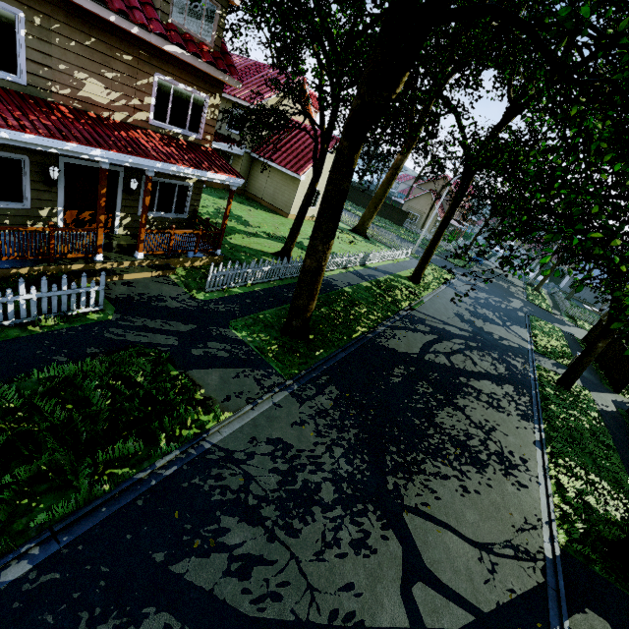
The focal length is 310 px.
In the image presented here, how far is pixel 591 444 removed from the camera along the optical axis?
11.5 metres

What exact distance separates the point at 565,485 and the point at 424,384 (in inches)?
186

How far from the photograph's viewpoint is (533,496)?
27.4 ft

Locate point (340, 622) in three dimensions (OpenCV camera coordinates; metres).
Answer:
(0.38, 4.45, 4.55)

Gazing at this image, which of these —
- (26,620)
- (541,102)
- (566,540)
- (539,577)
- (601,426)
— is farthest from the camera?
(601,426)

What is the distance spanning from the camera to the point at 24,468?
4.68 meters

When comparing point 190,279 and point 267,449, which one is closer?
point 267,449

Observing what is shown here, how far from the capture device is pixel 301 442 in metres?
7.02

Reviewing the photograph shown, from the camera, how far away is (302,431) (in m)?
7.30

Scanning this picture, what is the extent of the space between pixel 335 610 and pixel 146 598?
2.64m

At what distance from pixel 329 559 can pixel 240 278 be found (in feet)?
29.8

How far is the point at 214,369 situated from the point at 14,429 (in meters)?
3.69

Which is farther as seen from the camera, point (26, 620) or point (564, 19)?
point (564, 19)

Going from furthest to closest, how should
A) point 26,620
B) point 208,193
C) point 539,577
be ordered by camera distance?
point 208,193 > point 539,577 > point 26,620

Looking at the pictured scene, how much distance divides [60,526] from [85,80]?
10148 millimetres

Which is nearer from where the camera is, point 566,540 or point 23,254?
point 566,540

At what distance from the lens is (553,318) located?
31.7m

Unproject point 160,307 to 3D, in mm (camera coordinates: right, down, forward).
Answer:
(-4463, -214, 9125)

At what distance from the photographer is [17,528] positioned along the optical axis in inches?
163

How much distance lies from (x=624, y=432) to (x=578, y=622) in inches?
462

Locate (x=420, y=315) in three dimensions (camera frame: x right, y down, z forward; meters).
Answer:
(5.83, 0.08, 17.36)

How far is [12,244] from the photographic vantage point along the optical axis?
825cm

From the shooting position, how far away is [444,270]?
31.6 m
